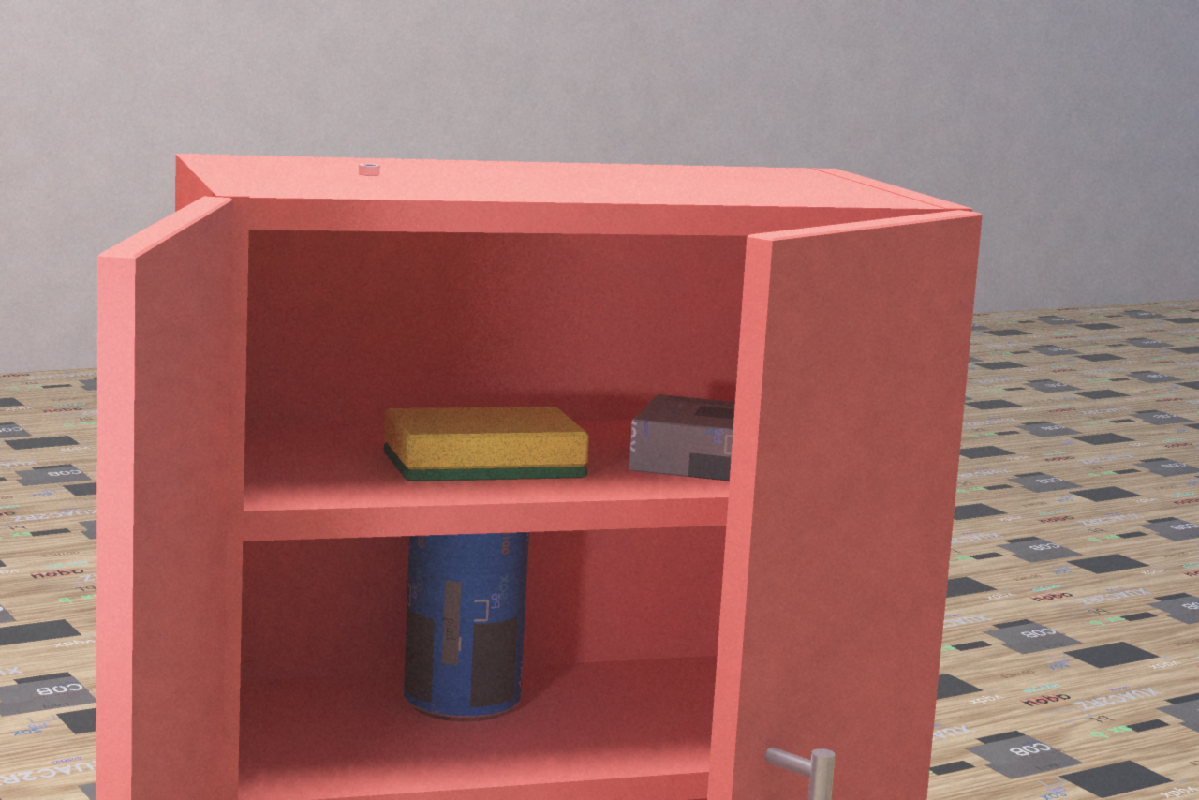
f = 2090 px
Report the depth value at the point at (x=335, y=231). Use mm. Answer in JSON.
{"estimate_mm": 1153}

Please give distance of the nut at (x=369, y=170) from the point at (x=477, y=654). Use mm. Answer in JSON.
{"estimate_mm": 271}

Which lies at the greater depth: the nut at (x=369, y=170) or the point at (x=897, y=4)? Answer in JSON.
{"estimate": "point at (x=897, y=4)"}

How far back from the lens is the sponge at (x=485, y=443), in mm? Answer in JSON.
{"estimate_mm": 1069}

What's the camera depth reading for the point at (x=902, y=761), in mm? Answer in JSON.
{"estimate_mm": 1100}

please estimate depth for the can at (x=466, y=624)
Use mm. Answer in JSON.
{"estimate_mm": 1134}

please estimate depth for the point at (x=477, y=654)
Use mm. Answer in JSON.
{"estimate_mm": 1139}

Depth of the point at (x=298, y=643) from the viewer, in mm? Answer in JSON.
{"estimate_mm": 1199}

